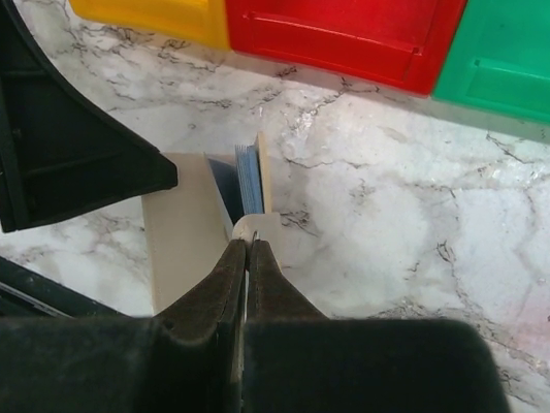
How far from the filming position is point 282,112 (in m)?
0.270

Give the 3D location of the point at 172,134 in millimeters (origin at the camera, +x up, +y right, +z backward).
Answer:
(52, -74, -289)

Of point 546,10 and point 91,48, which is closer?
point 546,10

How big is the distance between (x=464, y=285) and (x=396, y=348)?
0.240 metres

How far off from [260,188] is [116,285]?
17.4cm

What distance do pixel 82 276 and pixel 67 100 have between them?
0.183 metres

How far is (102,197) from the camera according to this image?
19.4cm

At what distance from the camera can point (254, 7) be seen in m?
0.227

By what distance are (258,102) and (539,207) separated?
183mm

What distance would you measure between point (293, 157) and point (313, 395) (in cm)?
24.3

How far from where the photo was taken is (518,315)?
23.9cm

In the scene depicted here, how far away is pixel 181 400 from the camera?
49 millimetres

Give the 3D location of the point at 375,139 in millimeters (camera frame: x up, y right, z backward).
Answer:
(42, 63, -256)

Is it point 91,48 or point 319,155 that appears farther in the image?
point 91,48

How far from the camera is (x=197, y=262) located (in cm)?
20.4

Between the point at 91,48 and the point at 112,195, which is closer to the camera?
the point at 112,195

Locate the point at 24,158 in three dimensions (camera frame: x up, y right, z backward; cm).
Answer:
(2.0, -10.5, -16.5)

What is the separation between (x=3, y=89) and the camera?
149 mm

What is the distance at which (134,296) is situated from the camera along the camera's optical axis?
0.301 metres

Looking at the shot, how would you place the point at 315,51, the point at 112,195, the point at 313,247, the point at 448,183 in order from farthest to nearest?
the point at 313,247 → the point at 448,183 → the point at 315,51 → the point at 112,195

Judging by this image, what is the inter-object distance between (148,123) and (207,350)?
0.271 m

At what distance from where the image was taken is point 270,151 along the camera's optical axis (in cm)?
27.2

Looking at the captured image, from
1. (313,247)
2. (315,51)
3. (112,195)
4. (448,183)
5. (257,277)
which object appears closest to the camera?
(257,277)
